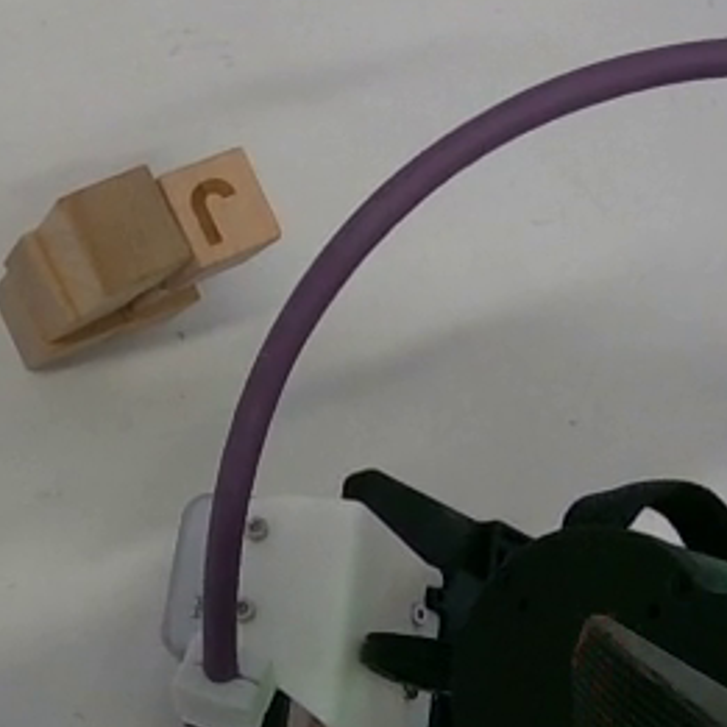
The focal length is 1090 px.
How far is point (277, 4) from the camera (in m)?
0.435
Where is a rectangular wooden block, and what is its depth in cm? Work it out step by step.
Position in the image: (218, 199)
Opposite edges: (194, 166), (233, 264)
Span in pixels = sqrt((233 - 194)^2 + (264 - 166)^2) = 105 px
Physical span: about 3.1 cm
Distance = focal length * physical span / span in pixels = 1090 * 3.1 / 105 = 32.2 cm
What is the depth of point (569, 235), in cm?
49.1
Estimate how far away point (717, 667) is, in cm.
17.1
